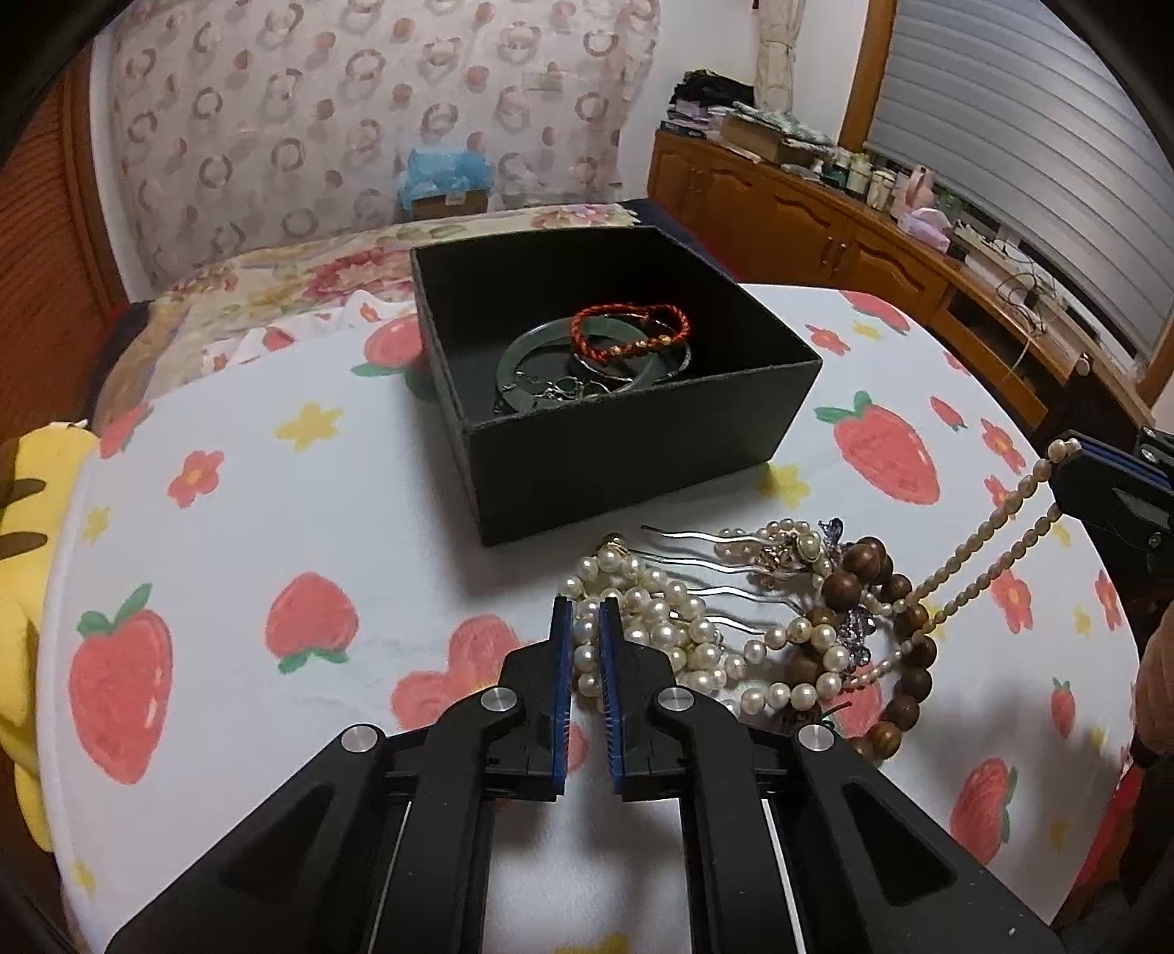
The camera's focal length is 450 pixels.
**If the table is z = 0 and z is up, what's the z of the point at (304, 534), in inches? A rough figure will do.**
0 in

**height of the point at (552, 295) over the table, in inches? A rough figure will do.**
1 in

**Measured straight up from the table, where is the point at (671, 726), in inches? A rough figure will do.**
2 in

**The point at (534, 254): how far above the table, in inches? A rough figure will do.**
2 in

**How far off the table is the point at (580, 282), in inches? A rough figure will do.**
1 in

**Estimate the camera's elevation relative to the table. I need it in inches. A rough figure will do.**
5 in

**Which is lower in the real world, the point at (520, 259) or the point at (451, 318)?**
the point at (451, 318)

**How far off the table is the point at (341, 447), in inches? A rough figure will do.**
0 in

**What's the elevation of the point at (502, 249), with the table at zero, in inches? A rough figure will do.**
2 in

